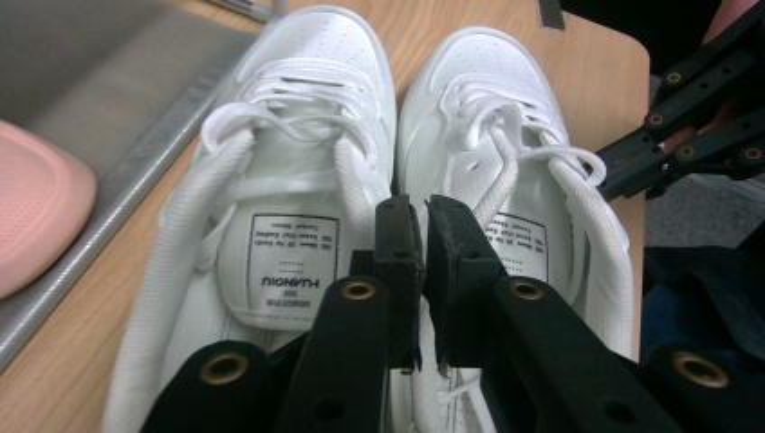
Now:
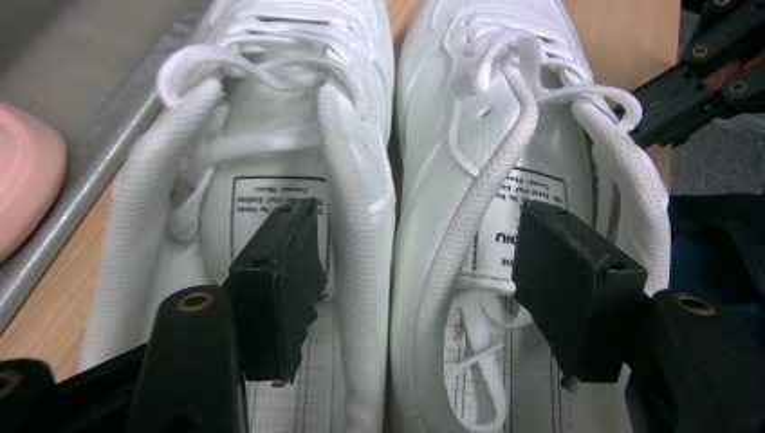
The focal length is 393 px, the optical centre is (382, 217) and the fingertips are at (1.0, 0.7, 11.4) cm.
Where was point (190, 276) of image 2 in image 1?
[204, 304]
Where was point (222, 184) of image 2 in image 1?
[243, 220]
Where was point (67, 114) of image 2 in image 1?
[98, 153]
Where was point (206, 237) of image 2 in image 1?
[223, 267]
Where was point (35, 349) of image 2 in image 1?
[47, 370]
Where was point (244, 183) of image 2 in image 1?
[262, 219]
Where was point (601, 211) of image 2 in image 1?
[577, 255]
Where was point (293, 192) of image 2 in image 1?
[305, 228]
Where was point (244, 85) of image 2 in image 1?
[266, 135]
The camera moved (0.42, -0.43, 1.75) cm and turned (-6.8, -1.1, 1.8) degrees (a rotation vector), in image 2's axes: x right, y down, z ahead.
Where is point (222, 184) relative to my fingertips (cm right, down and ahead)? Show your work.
Match in image 1: (243, 220)
Lens distortion: small
With the camera's turn undone = (243, 220) rotated by (6.8, 1.1, -1.8) degrees = (250, 178)
Shift in x = 250 − 222 = 28 px
Pixels from centre = 250 − 382 = -132 px
Depth = (focal length × move right − pixels from centre × move ahead) / shift = (393 × 0.42 − (-132) × 1.75) / 28 = (165.06 − (-231)) / 28 = 396.06 / 28 = 14.1 cm
Right of the camera = (x − centre x) × depth / focal length = (222 − 382) × 14.1 / 393 = -5.7 cm
Down from the camera = (y − centre y) × depth / focal length = (184 − 217) × 14.1 / 393 = -1.2 cm
Offset = (right, down, depth) − fingertips = (-5.7, -1.2, 14.1) − (1.0, 0.7, 11.4) = (-6.7, -1.9, 2.7) cm
Between the fingers? no
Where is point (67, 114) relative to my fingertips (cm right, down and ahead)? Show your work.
Match in image 1: (98, 153)
Lens distortion: small
With the camera's turn undone = (98, 153) rotated by (6.8, 1.1, -1.8) degrees = (100, 114)
Shift in x = 100 − 67 = 33 px
Pixels from centre = 100 − 382 = -282 px
Depth = (focal length × move right − pixels from centre × move ahead) / shift = (393 × 0.42 − (-282) × 1.75) / 33 = (165.06 − (-493.5)) / 33 = 658.56 / 33 = 20.0 cm
Right of the camera ≈ -16.2 cm
Down from the camera ≈ -5.3 cm
Offset = (right, down, depth) − fingertips = (-16.2, -5.3, 20.0) − (1.0, 0.7, 11.4) = (-17.2, -6.0, 8.6) cm
Between the fingers? no
